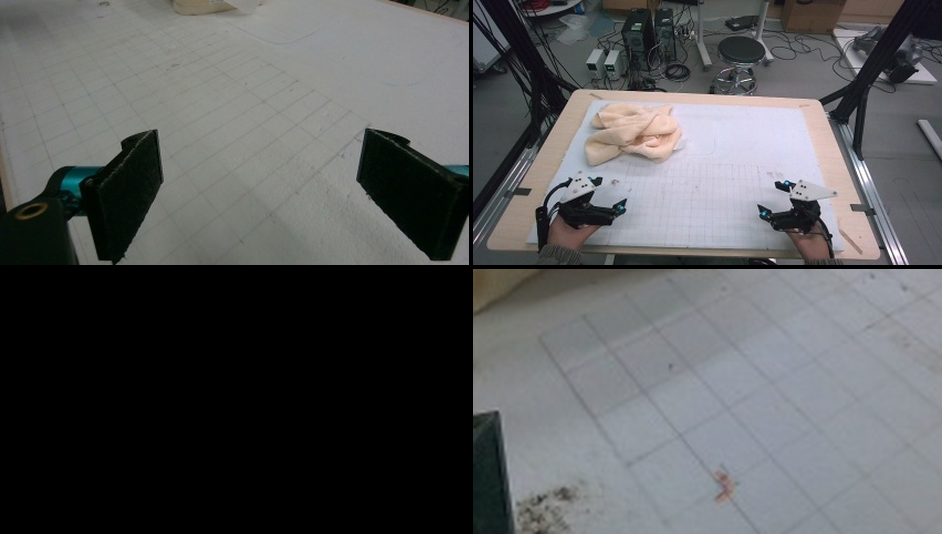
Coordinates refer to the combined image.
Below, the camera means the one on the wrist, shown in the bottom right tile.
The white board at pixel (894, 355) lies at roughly 21 cm from the camera.
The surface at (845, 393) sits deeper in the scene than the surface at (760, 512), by 3 cm.
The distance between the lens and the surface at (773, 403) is 20 cm.
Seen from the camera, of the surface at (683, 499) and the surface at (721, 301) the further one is the surface at (721, 301).
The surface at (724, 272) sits 24 cm from the camera.
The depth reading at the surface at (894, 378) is 20 cm.
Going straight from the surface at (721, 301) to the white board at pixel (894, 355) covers 7 cm.
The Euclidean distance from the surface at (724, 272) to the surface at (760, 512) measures 11 cm.
